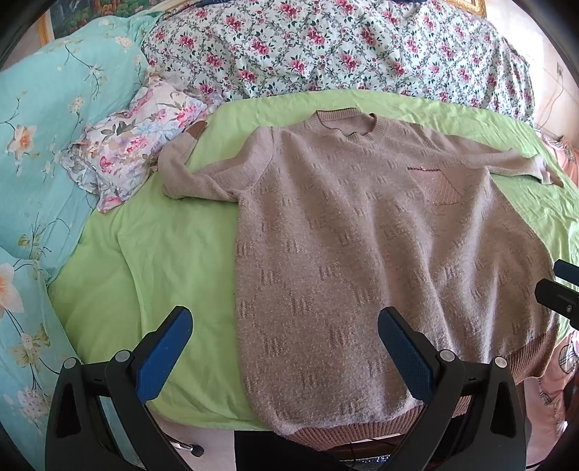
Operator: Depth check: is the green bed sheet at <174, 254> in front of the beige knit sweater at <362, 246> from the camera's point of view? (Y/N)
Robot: N
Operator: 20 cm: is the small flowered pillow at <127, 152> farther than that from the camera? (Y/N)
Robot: Y
